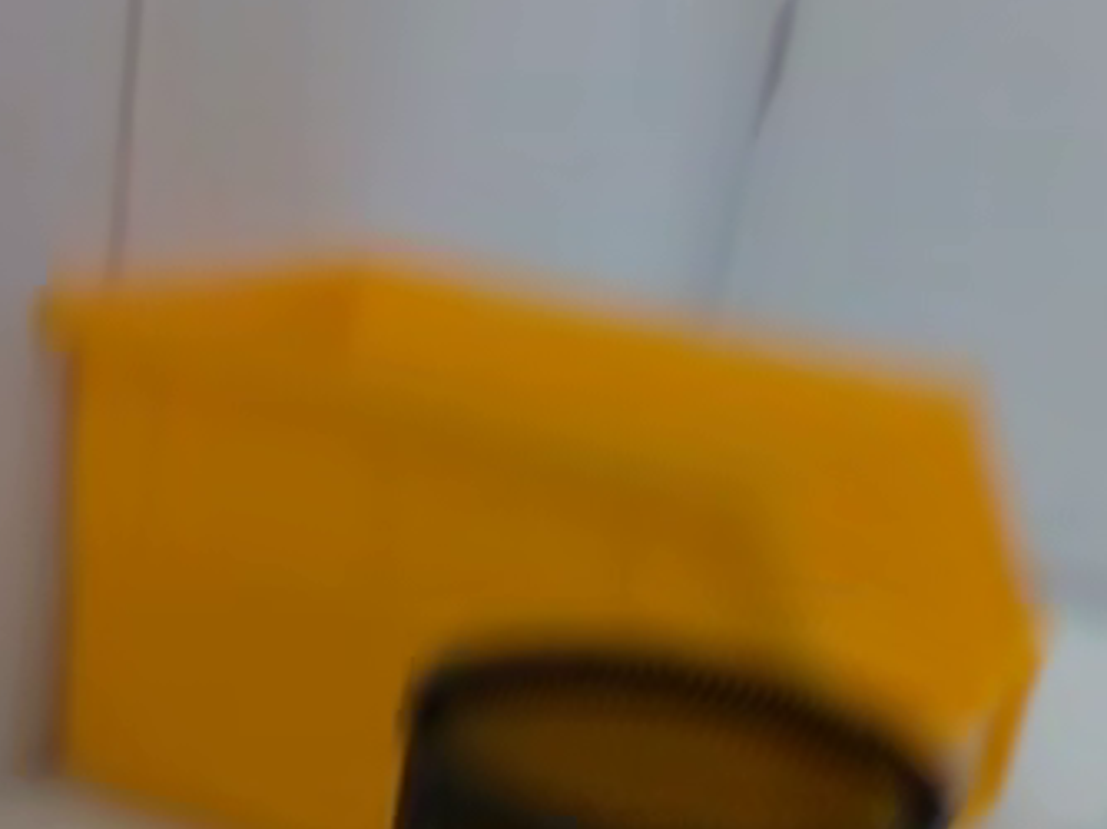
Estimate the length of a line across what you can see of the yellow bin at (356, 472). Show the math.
Physical span ≈ 22.8 cm
Edge pixels: (69, 580), (1013, 551)
Span in pixels = √((1013 - 69)² + (580 - 551)²) = 944 px
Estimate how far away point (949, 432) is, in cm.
49.0
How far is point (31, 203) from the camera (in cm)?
45.2
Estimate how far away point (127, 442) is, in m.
0.462
